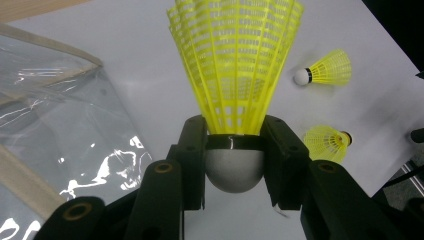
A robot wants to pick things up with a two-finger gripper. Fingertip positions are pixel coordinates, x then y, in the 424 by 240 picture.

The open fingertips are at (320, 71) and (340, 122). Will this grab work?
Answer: No

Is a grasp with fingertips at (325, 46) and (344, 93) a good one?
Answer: Yes

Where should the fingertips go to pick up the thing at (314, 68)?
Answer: [[326, 49], [338, 91]]

